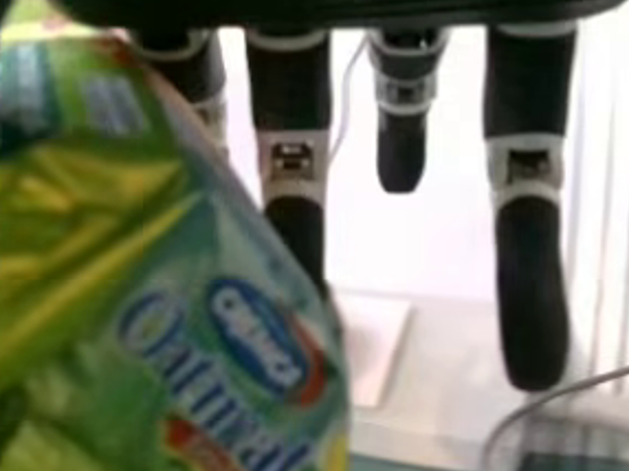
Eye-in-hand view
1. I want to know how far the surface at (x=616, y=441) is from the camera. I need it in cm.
Around 49.6 centimetres.
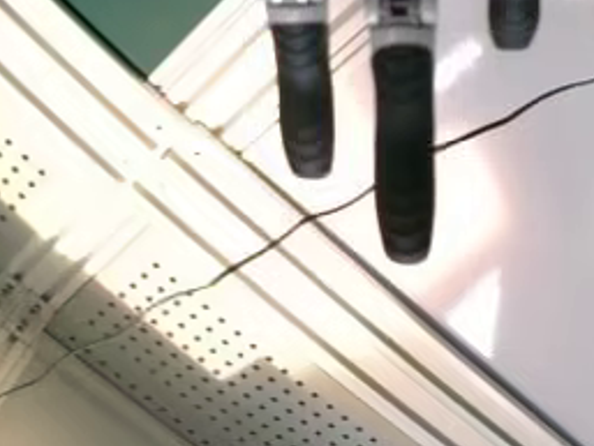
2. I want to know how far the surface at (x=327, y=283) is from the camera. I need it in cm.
Around 86.1 centimetres.
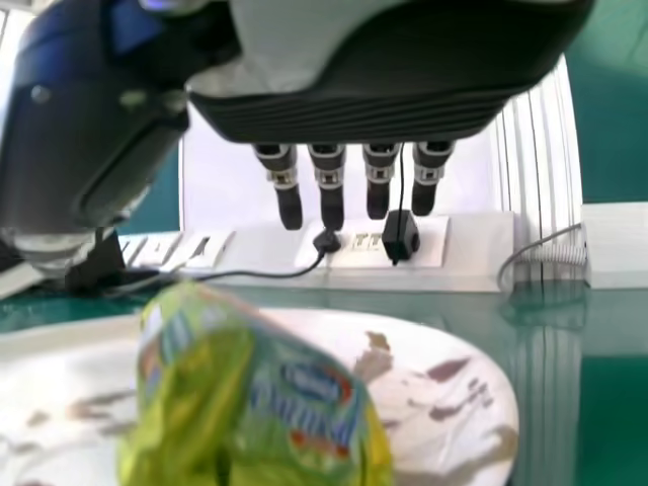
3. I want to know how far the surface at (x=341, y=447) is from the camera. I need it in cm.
Around 7.2 centimetres.
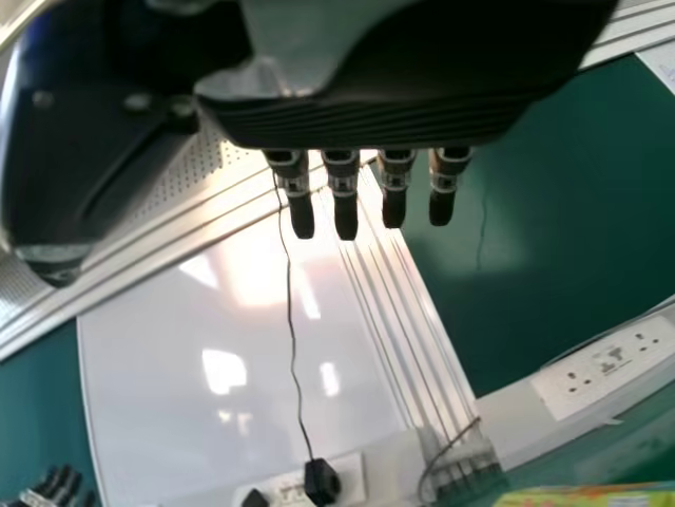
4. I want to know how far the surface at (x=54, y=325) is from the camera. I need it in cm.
Around 80.2 centimetres.
